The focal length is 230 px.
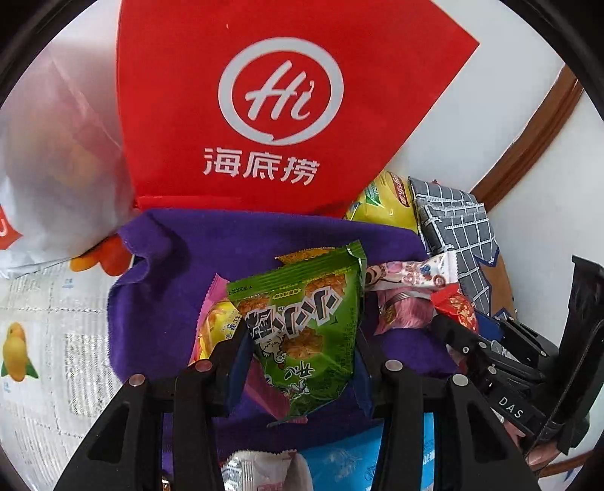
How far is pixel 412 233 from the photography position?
289 millimetres

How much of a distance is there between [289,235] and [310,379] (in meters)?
0.17

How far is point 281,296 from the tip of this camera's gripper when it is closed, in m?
0.04

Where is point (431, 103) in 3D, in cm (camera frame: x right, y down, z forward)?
(10.6, -12.6, 12.8)

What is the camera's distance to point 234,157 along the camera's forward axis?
16.3 centimetres

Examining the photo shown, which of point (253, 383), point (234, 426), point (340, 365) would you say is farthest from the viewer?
point (234, 426)

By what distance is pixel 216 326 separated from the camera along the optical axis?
132mm

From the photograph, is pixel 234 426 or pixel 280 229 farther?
pixel 280 229

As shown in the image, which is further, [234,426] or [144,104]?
[234,426]

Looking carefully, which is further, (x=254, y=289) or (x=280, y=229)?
(x=280, y=229)

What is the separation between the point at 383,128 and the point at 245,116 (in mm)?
106

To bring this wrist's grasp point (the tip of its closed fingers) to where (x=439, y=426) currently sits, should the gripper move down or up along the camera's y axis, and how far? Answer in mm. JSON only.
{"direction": "down", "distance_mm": 23}

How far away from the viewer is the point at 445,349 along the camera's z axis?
22.5cm

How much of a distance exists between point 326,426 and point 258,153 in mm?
223

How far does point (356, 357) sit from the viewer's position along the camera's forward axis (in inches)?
3.47

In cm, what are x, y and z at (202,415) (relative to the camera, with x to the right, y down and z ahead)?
(-2.7, 4.4, 5.2)

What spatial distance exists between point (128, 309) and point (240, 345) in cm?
11.1

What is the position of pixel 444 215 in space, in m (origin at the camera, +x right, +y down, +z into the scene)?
(0.248, -0.079, 0.331)

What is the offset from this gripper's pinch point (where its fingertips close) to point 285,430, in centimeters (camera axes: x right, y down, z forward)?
(-0.9, 9.6, 1.6)

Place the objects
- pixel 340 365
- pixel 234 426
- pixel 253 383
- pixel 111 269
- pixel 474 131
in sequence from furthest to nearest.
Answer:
pixel 474 131, pixel 111 269, pixel 234 426, pixel 253 383, pixel 340 365

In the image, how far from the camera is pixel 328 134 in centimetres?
15.7

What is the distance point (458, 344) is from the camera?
0.429ft

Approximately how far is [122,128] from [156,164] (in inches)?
1.76

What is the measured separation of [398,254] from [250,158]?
214 mm

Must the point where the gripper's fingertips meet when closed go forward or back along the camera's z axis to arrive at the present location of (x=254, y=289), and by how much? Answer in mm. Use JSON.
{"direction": "back", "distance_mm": 23}

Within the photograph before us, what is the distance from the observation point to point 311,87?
12.0cm

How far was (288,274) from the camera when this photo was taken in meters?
0.11
